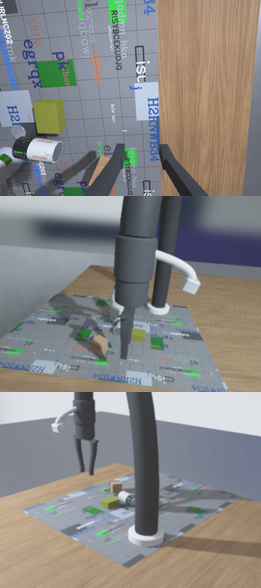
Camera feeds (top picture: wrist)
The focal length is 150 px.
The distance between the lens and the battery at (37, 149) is 223 millimetres.
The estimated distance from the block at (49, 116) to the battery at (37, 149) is 54 millimetres.
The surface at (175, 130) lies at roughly 238 millimetres from the camera.
